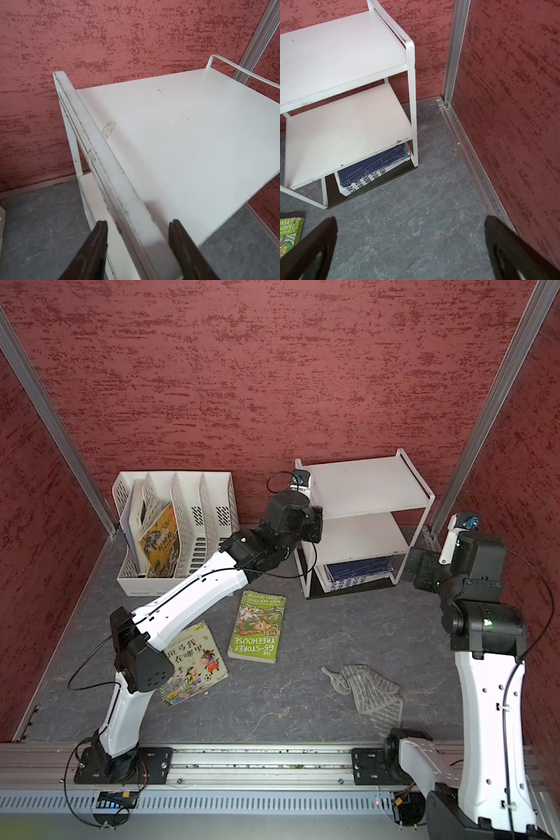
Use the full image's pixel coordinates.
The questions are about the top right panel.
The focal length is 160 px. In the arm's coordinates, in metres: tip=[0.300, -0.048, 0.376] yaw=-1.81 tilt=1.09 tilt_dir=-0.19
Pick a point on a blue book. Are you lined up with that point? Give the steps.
Blue book: pixel (373, 169)
Spot straight below the gripper: (420, 251)
Gap right in the picture ~ -0.123 m
Gap up in the picture ~ 0.173 m
Picture right, in the arm's axes = (cos(yaw), sin(yaw)) = (cos(-1.81), sin(-1.81)) = (-0.237, -0.972)
Picture up, in the arm's axes = (-sin(yaw), cos(yaw)) = (0.972, -0.237)
Move = gap right * picture right + gap up * picture up = -0.123 * (-0.237, -0.972) + 0.173 * (0.972, -0.237) = (0.197, 0.079) m
Goal = tip + move = (0.300, -0.048) + (0.197, 0.079) = (0.497, 0.031) m
Length of the move = sqrt(0.197**2 + 0.079**2) = 0.212 m
Lined up (within 0.02 m)? 0.212 >= 0.02, so no
